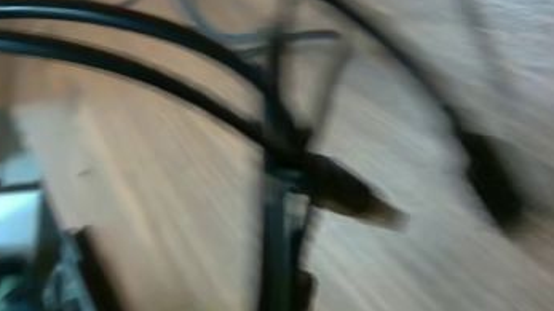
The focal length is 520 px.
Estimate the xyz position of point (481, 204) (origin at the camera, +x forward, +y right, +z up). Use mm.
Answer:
(162, 63, -15)

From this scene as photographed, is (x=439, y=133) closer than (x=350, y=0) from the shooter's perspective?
Yes

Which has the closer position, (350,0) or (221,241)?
(350,0)

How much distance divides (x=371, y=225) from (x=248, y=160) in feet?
0.283

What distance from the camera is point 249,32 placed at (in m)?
0.257

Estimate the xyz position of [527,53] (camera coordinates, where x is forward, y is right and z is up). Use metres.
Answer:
(0.149, 0.070, 0.029)

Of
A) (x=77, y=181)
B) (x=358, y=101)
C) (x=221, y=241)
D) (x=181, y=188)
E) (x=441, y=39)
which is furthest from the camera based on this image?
(x=77, y=181)

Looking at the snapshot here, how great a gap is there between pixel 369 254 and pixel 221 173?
0.112 m

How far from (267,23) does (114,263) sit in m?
0.286

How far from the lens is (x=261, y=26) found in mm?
250

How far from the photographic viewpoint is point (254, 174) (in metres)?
0.260

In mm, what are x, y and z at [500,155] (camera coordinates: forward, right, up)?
(157, 66, 0)

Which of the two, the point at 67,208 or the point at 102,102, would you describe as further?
the point at 67,208

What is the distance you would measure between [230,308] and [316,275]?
0.267 feet

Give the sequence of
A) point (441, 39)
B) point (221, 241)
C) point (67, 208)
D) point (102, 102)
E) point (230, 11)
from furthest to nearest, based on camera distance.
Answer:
1. point (67, 208)
2. point (102, 102)
3. point (221, 241)
4. point (230, 11)
5. point (441, 39)

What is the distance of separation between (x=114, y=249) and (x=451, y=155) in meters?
0.343

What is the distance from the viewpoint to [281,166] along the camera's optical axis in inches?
3.74

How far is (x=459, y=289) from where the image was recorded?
0.170 metres

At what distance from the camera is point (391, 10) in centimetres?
18.7

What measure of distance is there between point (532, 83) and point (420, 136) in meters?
0.041

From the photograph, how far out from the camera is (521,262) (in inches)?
6.02

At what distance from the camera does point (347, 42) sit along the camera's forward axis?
0.204 meters

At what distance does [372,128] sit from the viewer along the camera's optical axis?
7.71 inches
